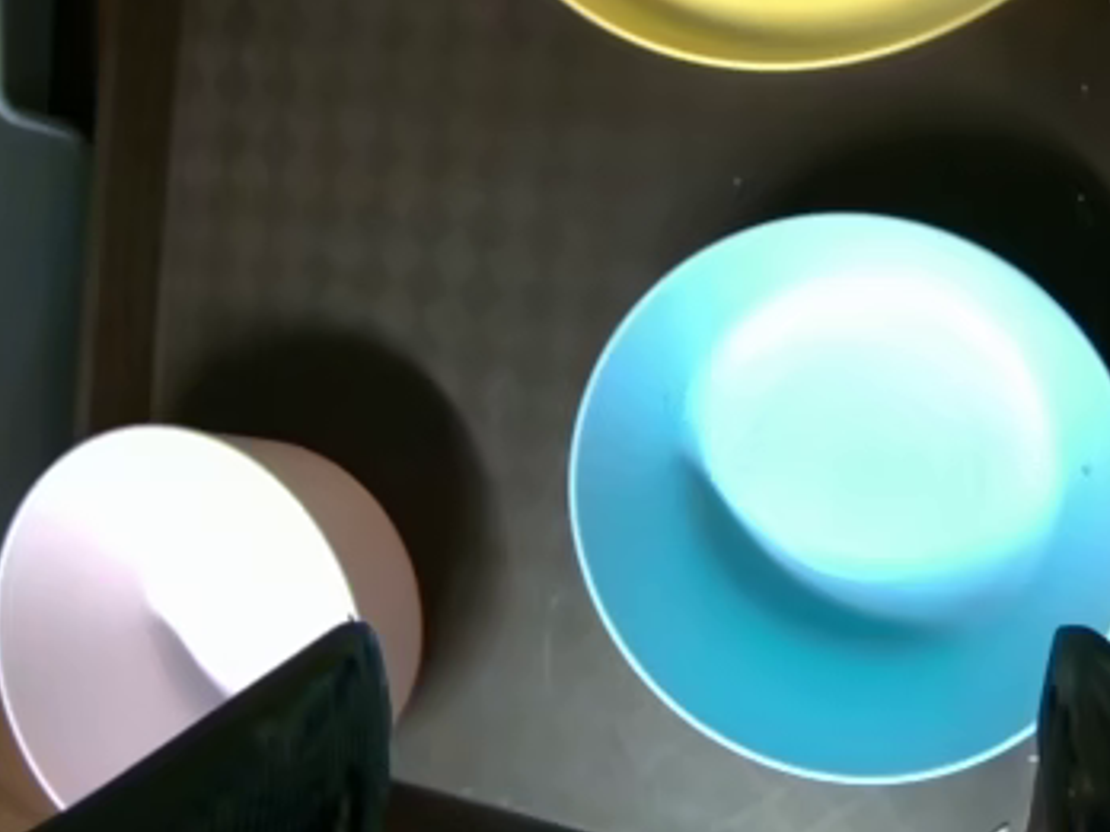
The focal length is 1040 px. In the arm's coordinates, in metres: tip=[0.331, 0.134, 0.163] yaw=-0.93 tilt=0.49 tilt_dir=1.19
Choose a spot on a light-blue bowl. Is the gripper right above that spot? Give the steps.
Light-blue bowl: pixel (856, 473)
Going straight down, the gripper lands at: (889, 467)
Error right in the image ≈ -0.008 m
Error up in the image ≈ -0.002 m
Image right, in the arm's axes = (cos(yaw), sin(yaw)) = (cos(-0.93), sin(-0.93)) = (0.598, -0.802)
Image up, in the arm's axes = (-sin(yaw), cos(yaw)) = (0.802, 0.598)
Move = error right × image right + error up × image up = -0.008 × (0.598, -0.802) + (-0.002) × (0.802, 0.598) = (-0.006, 0.005) m
Goal = tip + move = (0.331, 0.134) + (-0.006, 0.005) = (0.325, 0.139) m
Distance to move = √((-0.006)² + 0.005²) = 0.008 m
Lined up (within 0.02 m)? 0.008 < 0.02, so yes
